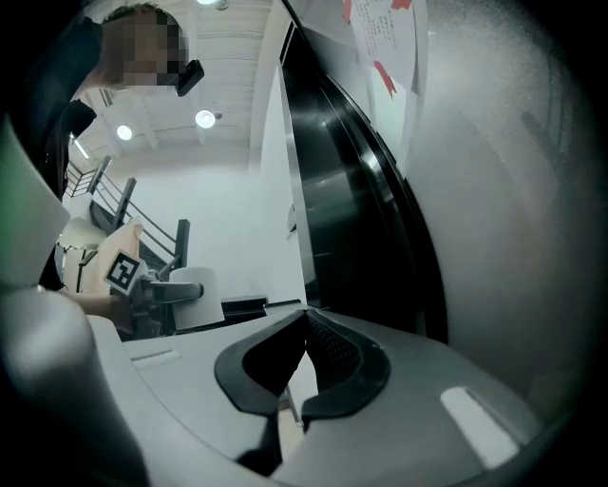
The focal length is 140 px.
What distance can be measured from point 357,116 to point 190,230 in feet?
13.369

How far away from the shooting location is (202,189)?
11.329 ft

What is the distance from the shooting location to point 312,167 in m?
0.354

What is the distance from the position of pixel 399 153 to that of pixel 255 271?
339.5 centimetres

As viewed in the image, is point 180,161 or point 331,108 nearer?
point 331,108

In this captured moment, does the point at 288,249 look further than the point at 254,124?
No

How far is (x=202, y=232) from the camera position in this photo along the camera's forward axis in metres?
3.142

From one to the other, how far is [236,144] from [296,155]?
5.452m

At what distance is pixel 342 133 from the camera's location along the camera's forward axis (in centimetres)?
44.1

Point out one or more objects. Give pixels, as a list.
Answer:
- roll (210, 302)

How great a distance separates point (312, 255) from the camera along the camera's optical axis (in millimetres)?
282

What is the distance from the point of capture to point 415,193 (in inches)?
10.80

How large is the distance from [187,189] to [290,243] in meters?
4.484

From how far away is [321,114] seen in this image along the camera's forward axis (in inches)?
18.59

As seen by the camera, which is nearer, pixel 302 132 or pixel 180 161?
pixel 302 132

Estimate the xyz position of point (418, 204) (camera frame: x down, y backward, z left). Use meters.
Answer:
(-0.077, -0.271, -0.257)

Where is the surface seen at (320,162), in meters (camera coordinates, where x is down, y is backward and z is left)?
(-0.210, -0.368, -0.043)

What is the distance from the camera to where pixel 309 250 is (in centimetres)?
29.2
